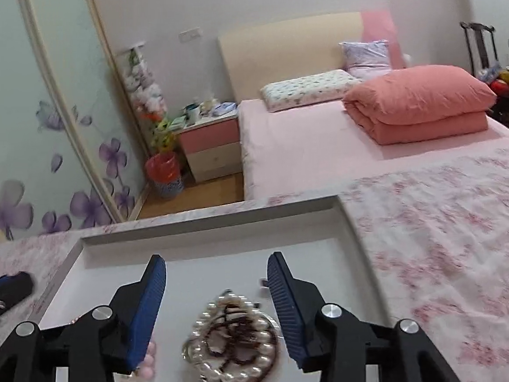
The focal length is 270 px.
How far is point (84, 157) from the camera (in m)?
1.489
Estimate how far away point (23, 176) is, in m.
1.028
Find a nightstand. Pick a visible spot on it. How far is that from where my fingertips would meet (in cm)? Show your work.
Where the fingertips would meet: pixel (219, 266), depth: about 12.9 cm
Nightstand: pixel (211, 141), depth: about 194.0 cm
Ahead = object depth - fingertip depth = 194.0 - 12.9 = 181.1 cm
Right of the fingertips: about -4.1 cm
Down from the fingertips: about -40.0 cm
Distance = sqrt(ahead^2 + right^2 + down^2) = sqrt(181.1^2 + (-4.1)^2 + (-40.0)^2) = 185.5 cm
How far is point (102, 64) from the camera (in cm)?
182.1
